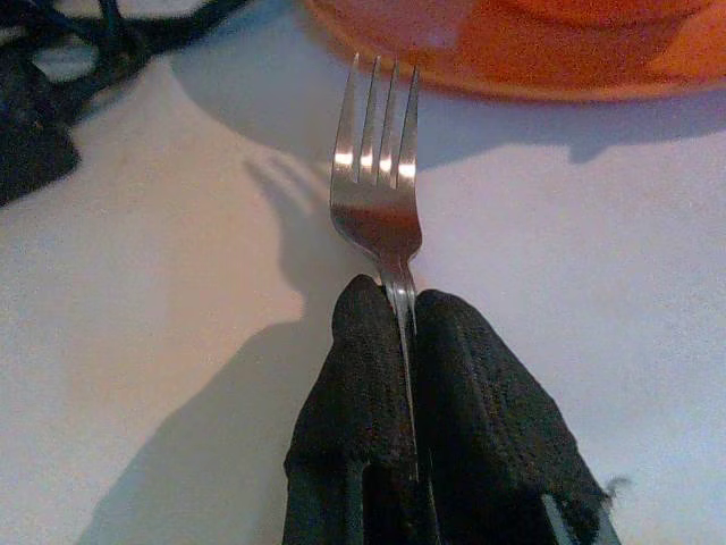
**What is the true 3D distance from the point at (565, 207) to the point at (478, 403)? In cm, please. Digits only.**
9.2

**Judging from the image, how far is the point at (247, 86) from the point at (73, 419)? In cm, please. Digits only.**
14.7

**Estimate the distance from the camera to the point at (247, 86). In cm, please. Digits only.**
20.1

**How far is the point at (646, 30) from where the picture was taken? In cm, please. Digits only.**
16.6

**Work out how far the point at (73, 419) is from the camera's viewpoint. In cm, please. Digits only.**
12.1

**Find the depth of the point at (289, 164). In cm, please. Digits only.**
16.5

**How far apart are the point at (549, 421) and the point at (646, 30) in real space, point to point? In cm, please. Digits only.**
16.9

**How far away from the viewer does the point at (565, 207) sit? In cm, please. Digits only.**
13.5

